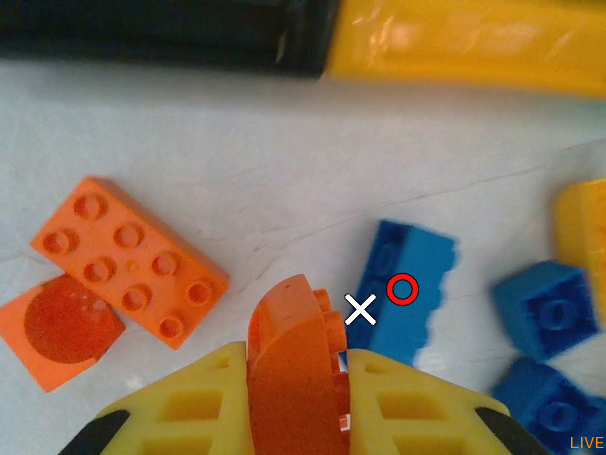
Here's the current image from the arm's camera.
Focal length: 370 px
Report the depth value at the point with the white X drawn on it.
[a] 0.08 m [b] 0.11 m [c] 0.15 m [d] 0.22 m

c

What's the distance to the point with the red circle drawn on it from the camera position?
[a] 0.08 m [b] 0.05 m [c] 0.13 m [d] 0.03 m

c

